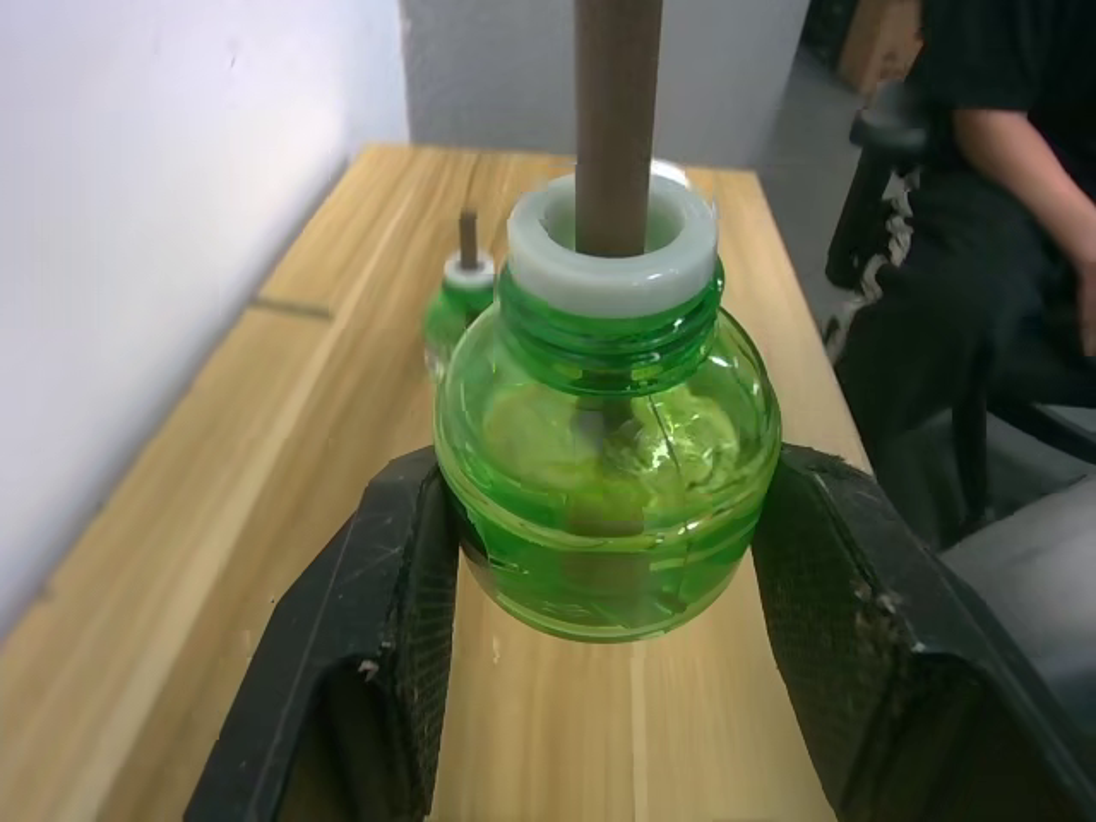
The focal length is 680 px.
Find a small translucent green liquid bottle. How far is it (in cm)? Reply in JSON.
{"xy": [607, 420], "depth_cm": 7.2}
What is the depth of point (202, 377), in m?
0.29
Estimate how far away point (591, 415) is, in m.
0.07
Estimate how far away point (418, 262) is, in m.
0.37
